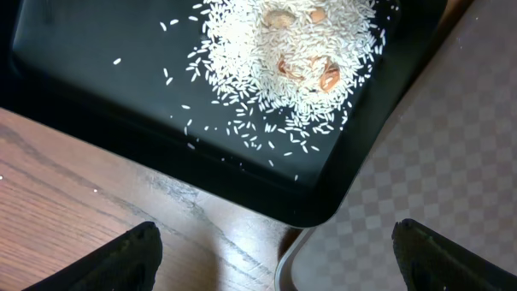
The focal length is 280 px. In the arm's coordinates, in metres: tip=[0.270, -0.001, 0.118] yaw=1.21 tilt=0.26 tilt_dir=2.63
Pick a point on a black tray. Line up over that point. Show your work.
Black tray: at (116, 116)
Where the gripper would land: (267, 149)
Offset right in the picture ~ -0.116 m
Offset up in the picture ~ 0.025 m
Picture right, in the arm's axes = (cos(yaw), sin(yaw)) = (cos(1.21), sin(1.21)) = (0.353, 0.936)
Picture up, in the arm's axes = (-sin(yaw), cos(yaw)) = (-0.936, 0.353)
Move = offset right * picture right + offset up * picture up = -0.116 * (0.353, 0.936) + 0.025 * (-0.936, 0.353) = (-0.064, -0.100) m
Target = tip + move = (0.270, -0.001) + (-0.064, -0.100) = (0.206, -0.101) m
Length of the move = sqrt((-0.064)**2 + (-0.100)**2) = 0.119 m
Lined up to begin with (within 0.02 m)? 0.119 >= 0.02, so no
